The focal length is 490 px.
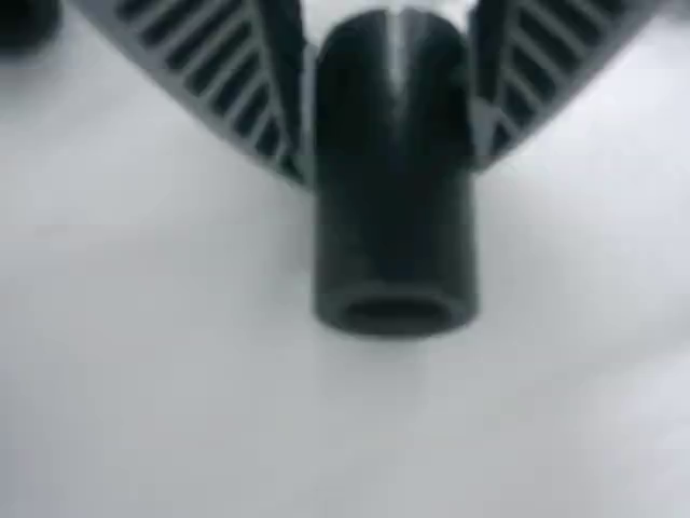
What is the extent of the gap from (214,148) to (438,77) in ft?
0.232

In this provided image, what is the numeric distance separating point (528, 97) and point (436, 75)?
0.018m

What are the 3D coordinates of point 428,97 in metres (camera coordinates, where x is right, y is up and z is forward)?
(0.016, 0.027, 0.087)

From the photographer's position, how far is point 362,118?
3.43 inches

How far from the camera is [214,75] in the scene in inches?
3.01

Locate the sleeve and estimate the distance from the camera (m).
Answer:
(396, 194), 0.083 m

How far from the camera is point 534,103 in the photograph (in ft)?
0.255

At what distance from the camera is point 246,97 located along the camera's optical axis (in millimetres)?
81

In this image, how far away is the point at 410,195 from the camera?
0.083m

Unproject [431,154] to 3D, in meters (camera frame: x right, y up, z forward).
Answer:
(0.016, 0.017, 0.085)

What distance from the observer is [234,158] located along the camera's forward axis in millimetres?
136

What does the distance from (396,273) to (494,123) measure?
1.27 inches

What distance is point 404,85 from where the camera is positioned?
0.284 ft

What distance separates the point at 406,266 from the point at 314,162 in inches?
1.28

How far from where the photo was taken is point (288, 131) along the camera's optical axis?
8.9cm
